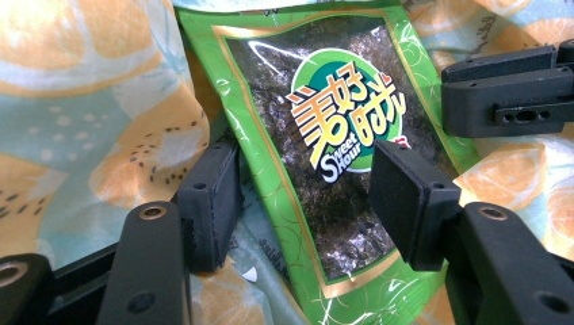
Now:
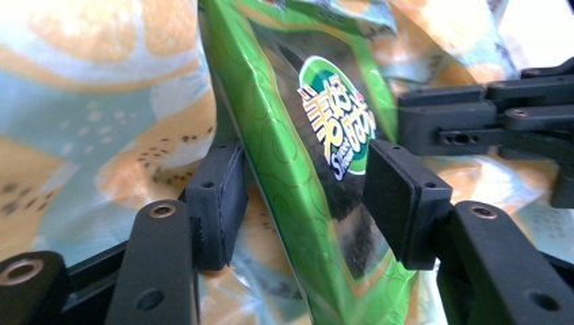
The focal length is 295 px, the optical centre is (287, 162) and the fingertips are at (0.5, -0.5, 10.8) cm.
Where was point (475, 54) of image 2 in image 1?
[534, 10]
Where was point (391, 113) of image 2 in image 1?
[435, 89]
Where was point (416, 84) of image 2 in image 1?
[464, 53]
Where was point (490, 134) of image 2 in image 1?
[565, 108]
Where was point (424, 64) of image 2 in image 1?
[472, 29]
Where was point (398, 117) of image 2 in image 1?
[443, 94]
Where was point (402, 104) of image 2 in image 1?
[447, 79]
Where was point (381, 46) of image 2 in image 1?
[419, 15]
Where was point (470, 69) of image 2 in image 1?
[529, 30]
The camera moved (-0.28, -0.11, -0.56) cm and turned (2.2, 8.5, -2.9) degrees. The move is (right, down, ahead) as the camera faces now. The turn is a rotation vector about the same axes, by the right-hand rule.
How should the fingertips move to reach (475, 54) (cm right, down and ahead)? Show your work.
Same point in image 1: (534, 10)
Lens distortion: small
Without the rotation = (534, 10) rotated by (-2.2, -8.5, 2.9) degrees = (470, 49)
Shift in x = 470 - 475 = -5 px, too small to triangulate
Depth: about 15.0 cm
Right of the camera: about 9.7 cm
Down from the camera: about -5.6 cm
Offset = (right, down, depth) - fingertips = (9.7, -5.6, 15.0) - (0.5, -0.5, 10.8) = (9.2, -5.1, 4.2) cm
Between the fingers? no
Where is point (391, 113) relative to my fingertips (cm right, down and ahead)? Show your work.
Same point in image 1: (435, 89)
Lens distortion: small
Without the rotation = (435, 89) rotated by (-2.2, -8.5, 2.9) degrees = (386, 111)
Shift in x = 386 - 391 = -5 px, too small to triangulate
Depth: about 14.5 cm
Right of the camera = (x - centre x) * depth / focal length = (391 - 287) * 14.5 / 295 = 5.1 cm
Down from the camera = (y - centre y) * depth / focal length = (113 - 162) * 14.5 / 295 = -2.4 cm
Offset = (right, down, depth) - fingertips = (5.1, -2.4, 14.5) - (0.5, -0.5, 10.8) = (4.6, -1.9, 3.7) cm
Between the fingers? no
